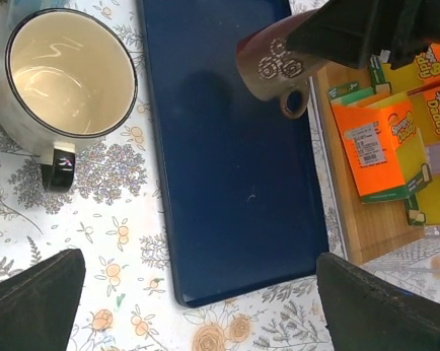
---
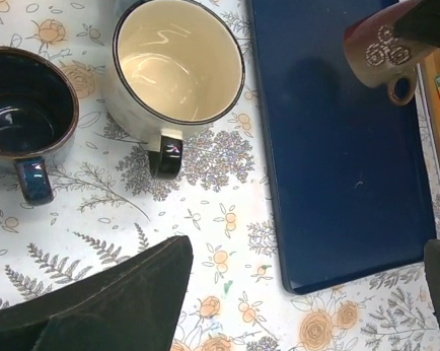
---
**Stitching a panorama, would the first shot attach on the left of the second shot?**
no

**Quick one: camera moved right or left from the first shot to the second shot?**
left

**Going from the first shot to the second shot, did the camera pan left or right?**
left

